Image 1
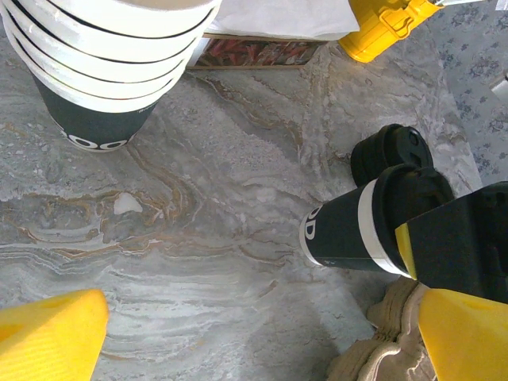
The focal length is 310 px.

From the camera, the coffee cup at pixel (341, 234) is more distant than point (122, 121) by 73 mm.
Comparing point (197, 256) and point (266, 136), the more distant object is point (266, 136).
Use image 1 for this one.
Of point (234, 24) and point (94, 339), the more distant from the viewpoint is point (234, 24).
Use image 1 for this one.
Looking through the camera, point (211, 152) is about 301 mm away.
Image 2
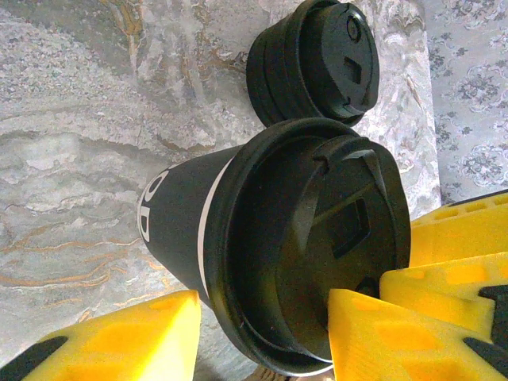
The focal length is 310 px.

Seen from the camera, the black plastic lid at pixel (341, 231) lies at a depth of 101 mm.
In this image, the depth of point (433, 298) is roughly 89 mm.
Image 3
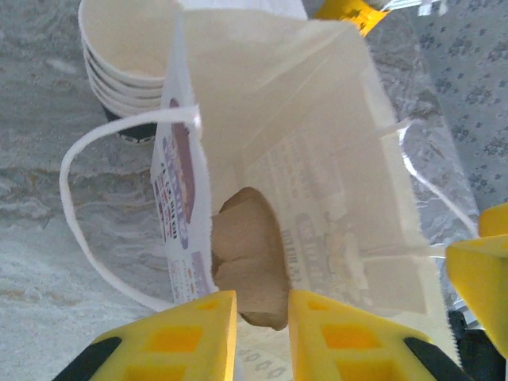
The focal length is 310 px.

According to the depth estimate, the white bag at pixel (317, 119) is 243 mm from the camera.
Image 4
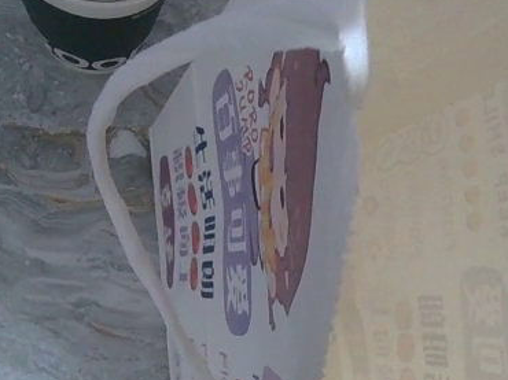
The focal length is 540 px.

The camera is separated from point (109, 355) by 313 mm.
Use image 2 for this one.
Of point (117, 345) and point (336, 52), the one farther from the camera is point (336, 52).
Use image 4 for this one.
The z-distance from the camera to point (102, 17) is 251 mm.
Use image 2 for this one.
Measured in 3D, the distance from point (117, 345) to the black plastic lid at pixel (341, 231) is 70 mm.
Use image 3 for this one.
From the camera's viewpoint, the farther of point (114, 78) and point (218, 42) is point (114, 78).
